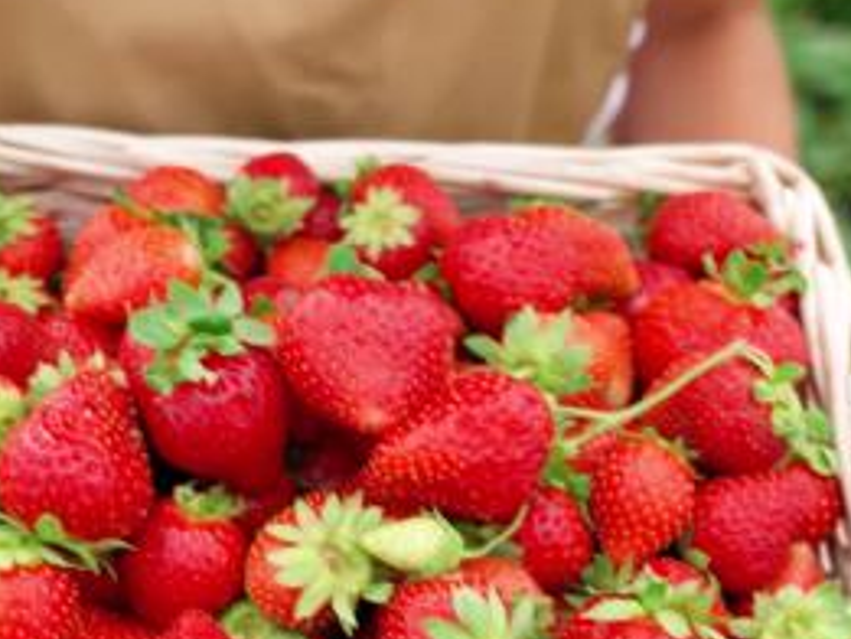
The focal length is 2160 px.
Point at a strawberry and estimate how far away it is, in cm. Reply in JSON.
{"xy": [210, 386], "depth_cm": 56.4}
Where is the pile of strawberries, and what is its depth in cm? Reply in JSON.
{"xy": [233, 493], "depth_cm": 58.8}
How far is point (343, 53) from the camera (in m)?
0.677
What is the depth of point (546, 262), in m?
0.608
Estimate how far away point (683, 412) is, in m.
0.604
